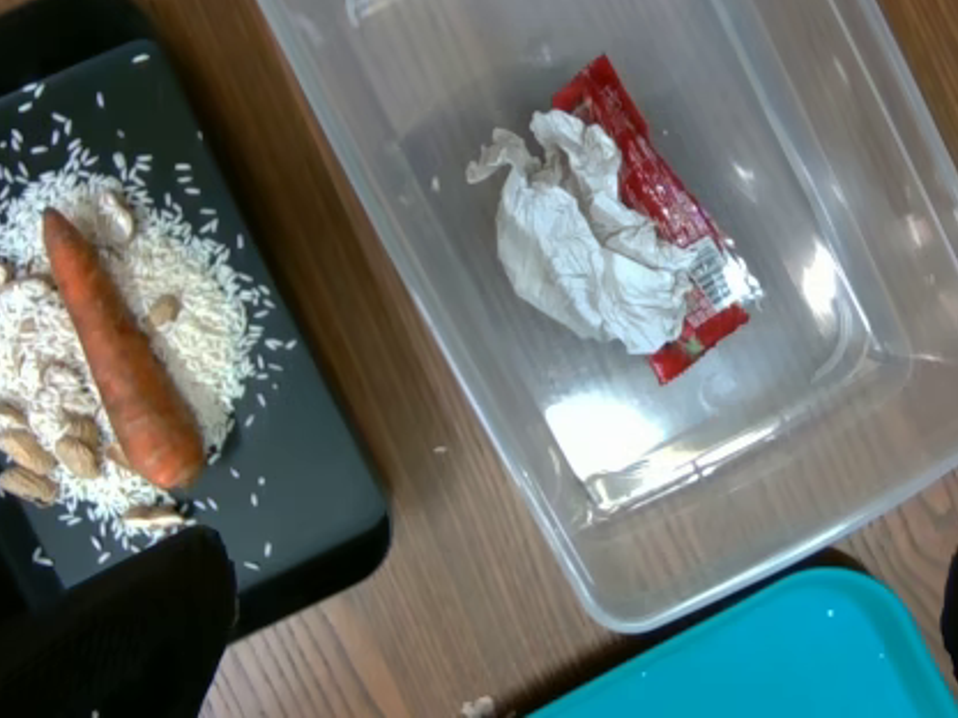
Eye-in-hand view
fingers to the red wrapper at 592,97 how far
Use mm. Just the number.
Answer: 239
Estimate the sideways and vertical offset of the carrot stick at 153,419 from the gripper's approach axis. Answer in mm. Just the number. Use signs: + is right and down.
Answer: -186, 110
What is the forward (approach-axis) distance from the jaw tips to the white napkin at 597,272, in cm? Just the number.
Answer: 20.1
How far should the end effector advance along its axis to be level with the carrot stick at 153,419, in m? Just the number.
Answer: 0.190
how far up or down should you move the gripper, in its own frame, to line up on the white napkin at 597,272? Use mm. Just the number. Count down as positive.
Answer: 46
